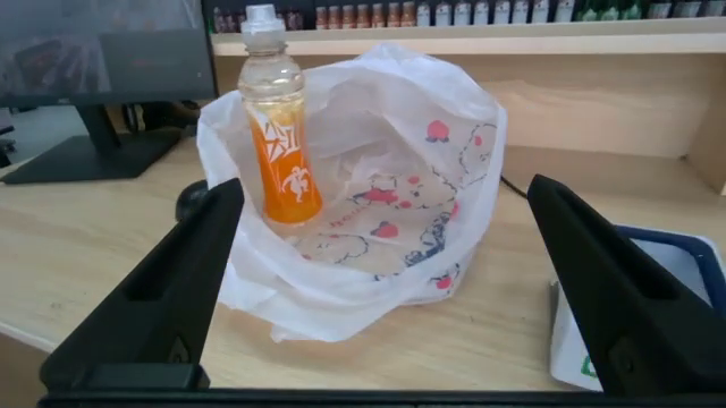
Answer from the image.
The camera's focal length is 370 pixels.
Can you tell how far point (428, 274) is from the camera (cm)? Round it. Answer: That's 31 cm.
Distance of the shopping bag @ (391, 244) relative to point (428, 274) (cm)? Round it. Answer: Best guess: 9 cm.
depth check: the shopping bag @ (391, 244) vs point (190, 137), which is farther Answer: That would be point (190, 137).
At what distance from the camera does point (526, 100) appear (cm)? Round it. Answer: Around 55 cm.
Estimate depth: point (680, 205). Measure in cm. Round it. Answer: It's about 43 cm away.
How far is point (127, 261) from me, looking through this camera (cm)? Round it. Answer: 41 cm.
